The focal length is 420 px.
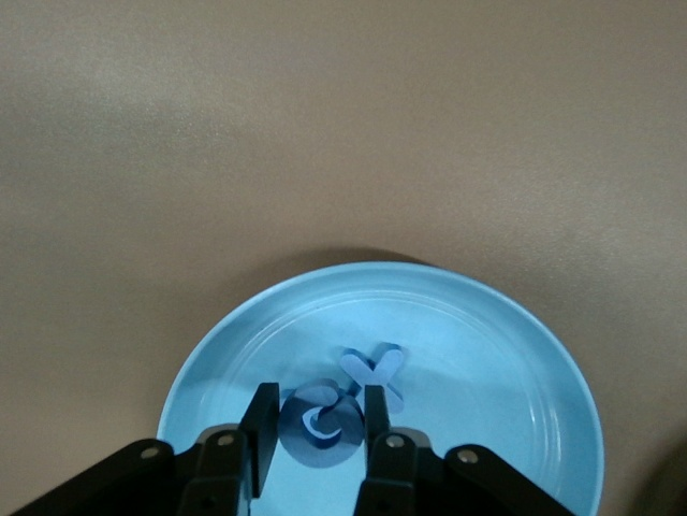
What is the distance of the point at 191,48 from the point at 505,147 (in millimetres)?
122

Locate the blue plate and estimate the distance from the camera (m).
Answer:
(515,356), 0.161 m

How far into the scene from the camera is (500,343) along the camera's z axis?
16.0 cm

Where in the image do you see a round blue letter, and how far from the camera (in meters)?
(319, 429), 0.145 meters

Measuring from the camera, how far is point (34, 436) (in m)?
0.182

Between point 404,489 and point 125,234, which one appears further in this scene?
point 125,234

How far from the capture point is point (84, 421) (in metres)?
0.180

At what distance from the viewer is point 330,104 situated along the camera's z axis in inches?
6.09

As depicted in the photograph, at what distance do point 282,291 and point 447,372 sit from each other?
0.074 metres

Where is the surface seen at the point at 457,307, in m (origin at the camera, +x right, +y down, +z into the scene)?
(0.042, 0.017, 0.158)

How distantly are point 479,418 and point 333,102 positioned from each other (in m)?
0.138

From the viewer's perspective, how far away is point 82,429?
0.181m

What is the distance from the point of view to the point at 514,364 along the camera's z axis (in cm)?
16.2

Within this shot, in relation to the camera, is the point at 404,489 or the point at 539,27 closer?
the point at 404,489

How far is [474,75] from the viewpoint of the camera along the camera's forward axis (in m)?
0.151

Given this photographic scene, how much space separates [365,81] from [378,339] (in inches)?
3.86

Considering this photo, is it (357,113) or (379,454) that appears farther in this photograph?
(357,113)

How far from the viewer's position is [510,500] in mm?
93

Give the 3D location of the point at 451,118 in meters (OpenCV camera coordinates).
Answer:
(0.039, -0.053, 0.153)
